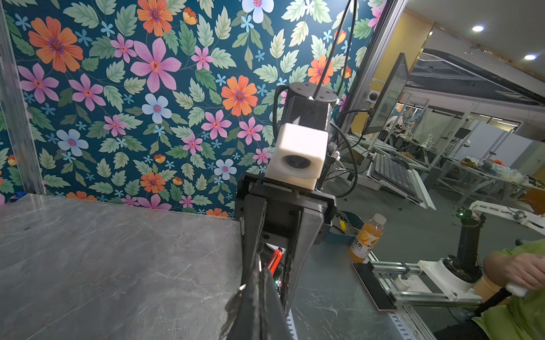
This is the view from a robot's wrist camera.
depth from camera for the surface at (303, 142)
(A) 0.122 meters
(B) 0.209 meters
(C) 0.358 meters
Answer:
A
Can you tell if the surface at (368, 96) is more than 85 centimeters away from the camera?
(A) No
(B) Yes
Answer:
A
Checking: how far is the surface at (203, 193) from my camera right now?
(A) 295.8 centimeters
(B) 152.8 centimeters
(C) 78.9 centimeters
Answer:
C
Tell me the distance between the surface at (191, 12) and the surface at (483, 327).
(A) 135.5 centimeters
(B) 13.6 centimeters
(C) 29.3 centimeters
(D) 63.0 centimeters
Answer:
A
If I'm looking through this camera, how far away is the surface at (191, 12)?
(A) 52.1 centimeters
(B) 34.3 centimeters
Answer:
A
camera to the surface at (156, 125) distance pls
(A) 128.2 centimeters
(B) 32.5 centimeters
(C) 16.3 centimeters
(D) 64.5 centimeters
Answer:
D
